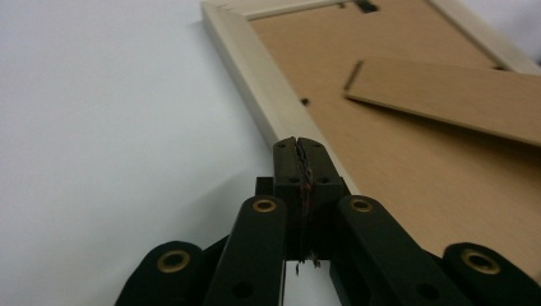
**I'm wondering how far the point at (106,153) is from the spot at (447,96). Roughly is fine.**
198 mm

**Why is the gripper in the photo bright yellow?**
The gripper isn't yellow; it's black.

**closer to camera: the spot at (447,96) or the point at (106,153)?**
the point at (106,153)

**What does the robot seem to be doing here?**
It seems to be handling or approaching what looks like the back of a picture frame, though the exact task isn't clear.

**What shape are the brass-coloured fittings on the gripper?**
They are round rings with a hole in the middle.

